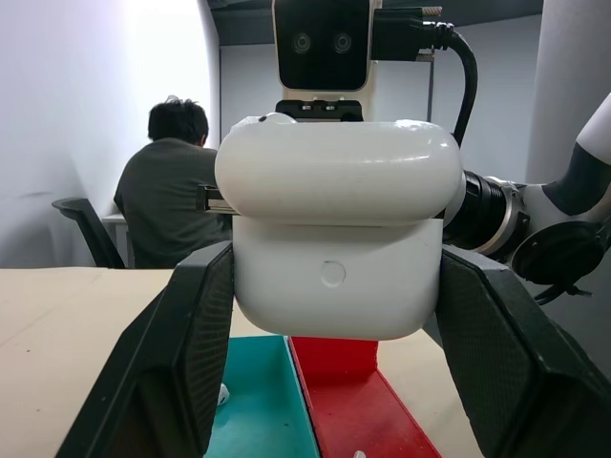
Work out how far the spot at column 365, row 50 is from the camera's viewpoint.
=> 162 millimetres.
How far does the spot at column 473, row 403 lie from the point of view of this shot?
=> 73 millimetres.
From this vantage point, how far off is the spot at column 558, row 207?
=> 290 millimetres.
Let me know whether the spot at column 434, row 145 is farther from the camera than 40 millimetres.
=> Yep.
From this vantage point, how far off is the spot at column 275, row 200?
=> 83 millimetres.
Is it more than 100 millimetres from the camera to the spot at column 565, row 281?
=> Yep.
